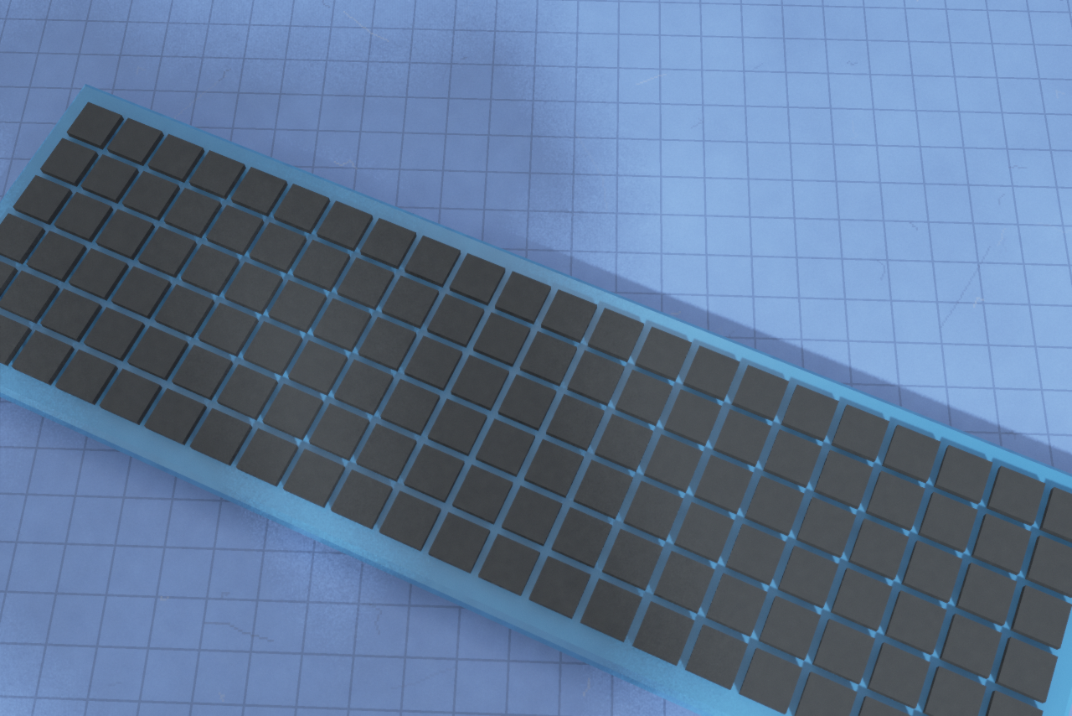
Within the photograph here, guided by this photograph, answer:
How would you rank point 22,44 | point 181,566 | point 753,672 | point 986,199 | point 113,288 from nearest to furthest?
point 753,672 < point 181,566 < point 113,288 < point 986,199 < point 22,44

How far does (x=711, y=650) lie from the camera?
39.8 cm

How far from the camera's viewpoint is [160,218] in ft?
1.53

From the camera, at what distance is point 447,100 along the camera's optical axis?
0.51 metres

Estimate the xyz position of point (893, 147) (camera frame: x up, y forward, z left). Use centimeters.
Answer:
(8.7, 49.6, -14.8)

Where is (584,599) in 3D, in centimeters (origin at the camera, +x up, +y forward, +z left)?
(-8.2, 40.8, -1.7)

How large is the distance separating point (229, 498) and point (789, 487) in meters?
0.20

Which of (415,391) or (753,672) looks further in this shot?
(415,391)

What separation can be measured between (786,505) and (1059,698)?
10.7 centimetres

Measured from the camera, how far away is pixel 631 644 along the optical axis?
40.1 centimetres

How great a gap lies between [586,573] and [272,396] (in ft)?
0.43

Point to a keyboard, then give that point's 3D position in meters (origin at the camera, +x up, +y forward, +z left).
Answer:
(526, 437), at (-0.028, 0.428, 0.003)

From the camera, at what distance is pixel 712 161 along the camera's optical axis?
0.49m

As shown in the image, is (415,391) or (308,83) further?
(308,83)

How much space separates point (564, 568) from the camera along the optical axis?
0.41m

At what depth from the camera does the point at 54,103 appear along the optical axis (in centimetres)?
50.7

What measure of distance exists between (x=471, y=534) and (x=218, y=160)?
184 millimetres

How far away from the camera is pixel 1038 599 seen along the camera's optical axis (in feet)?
1.32
